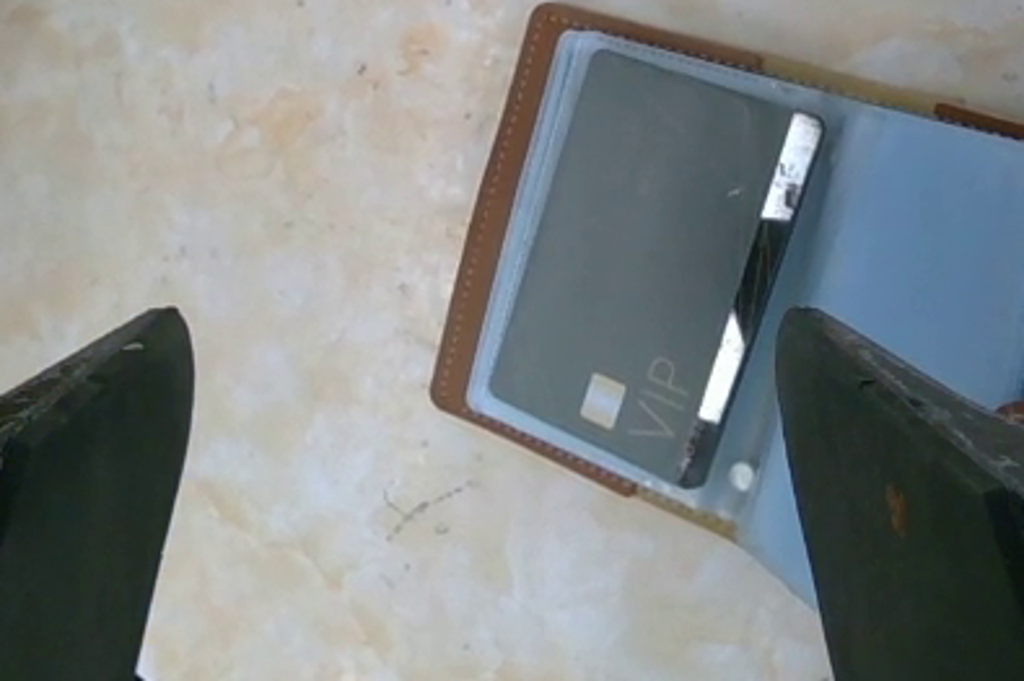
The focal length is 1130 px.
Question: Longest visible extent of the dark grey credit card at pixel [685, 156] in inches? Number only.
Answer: 3.3

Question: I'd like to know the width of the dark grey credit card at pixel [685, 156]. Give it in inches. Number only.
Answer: 2.1

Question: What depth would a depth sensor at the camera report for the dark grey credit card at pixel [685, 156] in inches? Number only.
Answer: 9.5

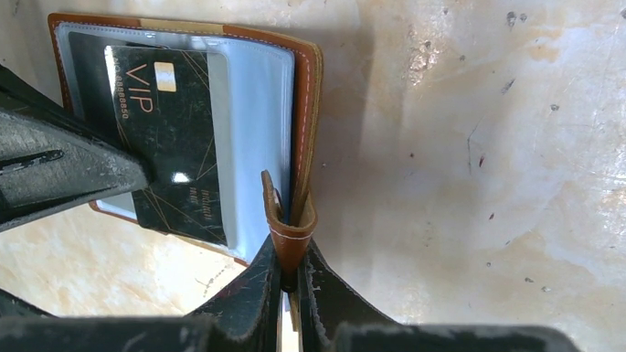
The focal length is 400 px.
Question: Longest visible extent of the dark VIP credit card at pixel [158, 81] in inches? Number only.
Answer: 3.3

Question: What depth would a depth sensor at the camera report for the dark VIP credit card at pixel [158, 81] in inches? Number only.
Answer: 6.2

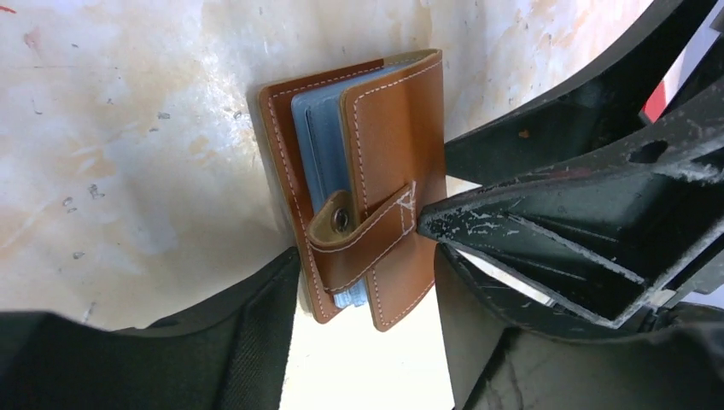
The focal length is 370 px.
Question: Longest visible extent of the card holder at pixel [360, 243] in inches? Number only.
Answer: 4.5

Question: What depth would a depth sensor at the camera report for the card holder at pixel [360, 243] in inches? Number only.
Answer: 5.2

